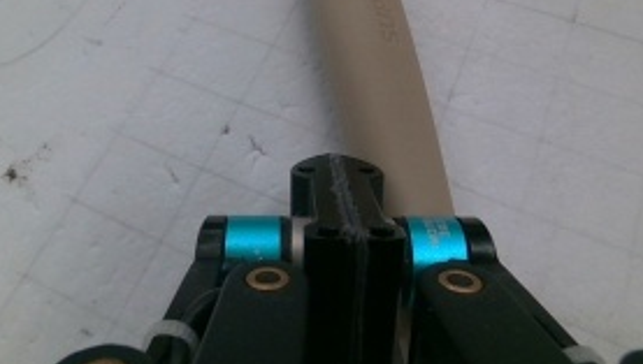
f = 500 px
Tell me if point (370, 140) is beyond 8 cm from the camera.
Yes
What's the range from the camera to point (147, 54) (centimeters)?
About 13.0 cm.
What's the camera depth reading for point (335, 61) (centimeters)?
Roughly 11.9 cm.
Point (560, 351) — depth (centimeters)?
It's 5.4 cm away.
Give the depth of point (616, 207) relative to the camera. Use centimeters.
It's 11.7 cm away.
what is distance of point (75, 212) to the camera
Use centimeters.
Around 11.1 cm.
